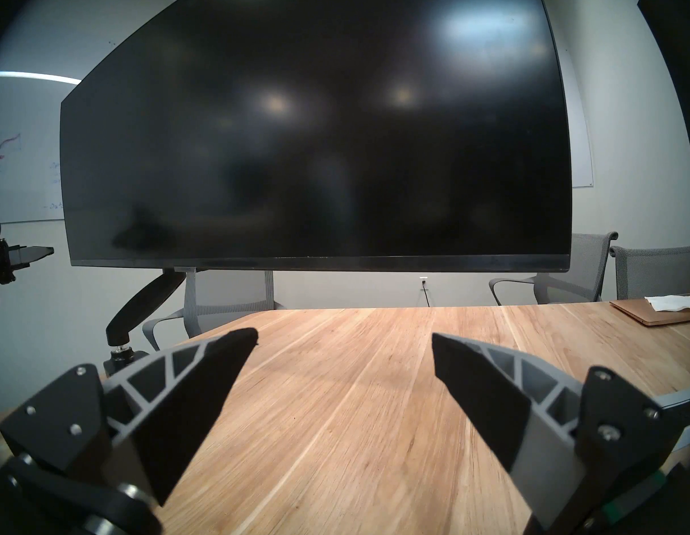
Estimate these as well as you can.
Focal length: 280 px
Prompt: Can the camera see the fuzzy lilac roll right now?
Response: Nope.

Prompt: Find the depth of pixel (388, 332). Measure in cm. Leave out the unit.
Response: 64.6

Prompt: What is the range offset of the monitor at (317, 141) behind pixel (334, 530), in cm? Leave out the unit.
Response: 7.5

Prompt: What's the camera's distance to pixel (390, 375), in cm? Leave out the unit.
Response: 44.5

